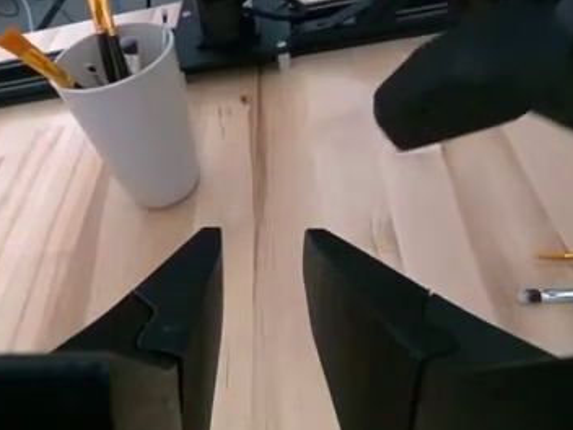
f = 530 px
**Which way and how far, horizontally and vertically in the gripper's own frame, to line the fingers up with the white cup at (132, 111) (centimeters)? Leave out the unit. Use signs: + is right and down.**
-6.5, 2.8

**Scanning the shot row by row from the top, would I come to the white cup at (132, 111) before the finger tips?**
yes

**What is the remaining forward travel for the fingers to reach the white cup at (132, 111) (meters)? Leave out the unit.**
0.231

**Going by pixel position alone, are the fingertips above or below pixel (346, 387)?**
above

